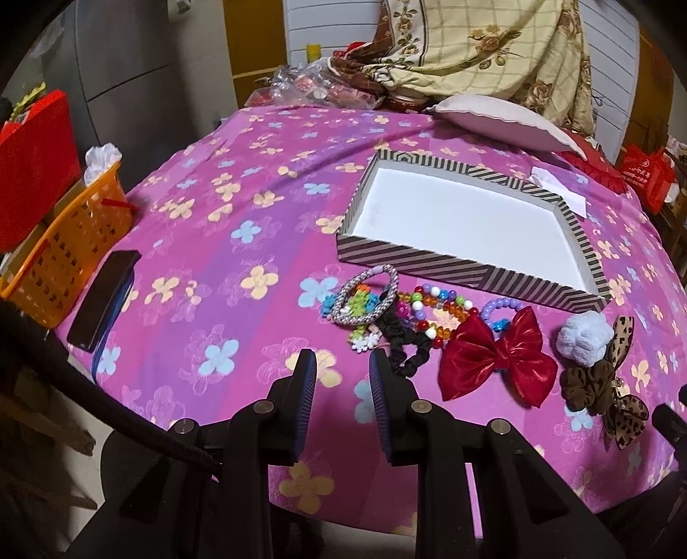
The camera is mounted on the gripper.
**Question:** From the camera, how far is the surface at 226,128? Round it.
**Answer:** 59 centimetres

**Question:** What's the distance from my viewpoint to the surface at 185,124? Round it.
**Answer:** 101 centimetres

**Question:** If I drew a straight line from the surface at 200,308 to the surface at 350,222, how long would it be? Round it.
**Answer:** 18 centimetres

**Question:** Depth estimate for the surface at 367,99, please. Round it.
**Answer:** 75 centimetres

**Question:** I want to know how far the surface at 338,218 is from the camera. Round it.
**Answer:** 32 centimetres

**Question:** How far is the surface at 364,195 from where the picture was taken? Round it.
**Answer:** 33 centimetres

